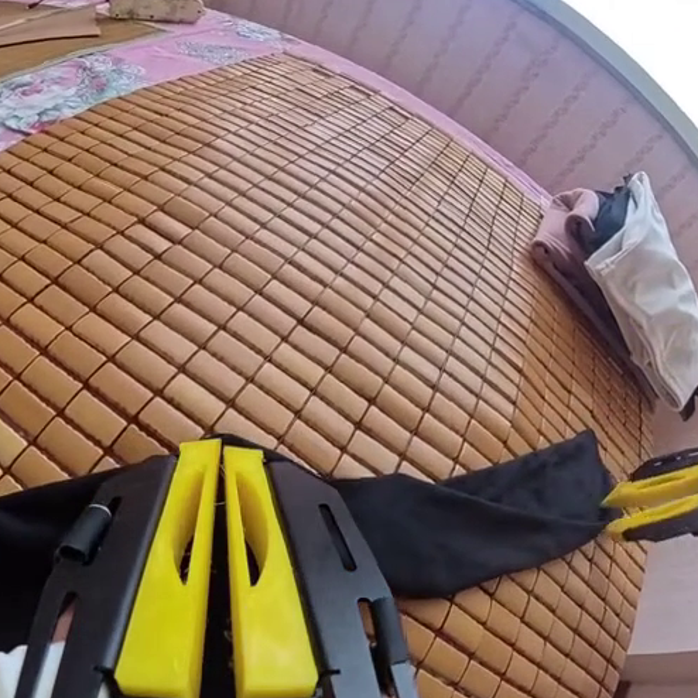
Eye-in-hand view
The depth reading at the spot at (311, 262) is 37.4 cm.
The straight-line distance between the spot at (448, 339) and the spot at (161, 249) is 27.7 cm.
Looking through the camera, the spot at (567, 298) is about 60.0 cm away.
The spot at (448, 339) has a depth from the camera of 40.0 cm.
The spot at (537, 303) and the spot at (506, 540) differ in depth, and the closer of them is the spot at (506, 540).
